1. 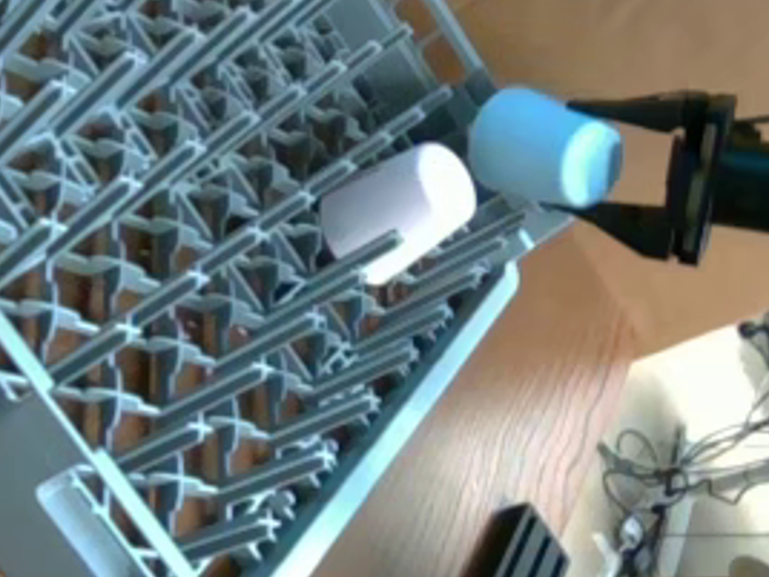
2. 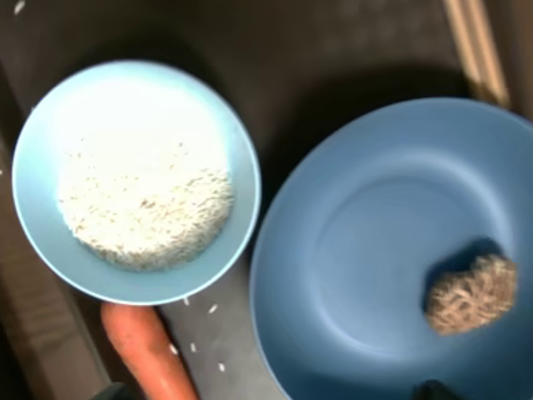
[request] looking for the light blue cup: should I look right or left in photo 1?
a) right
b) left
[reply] a
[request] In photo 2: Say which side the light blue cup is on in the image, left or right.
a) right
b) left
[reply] b
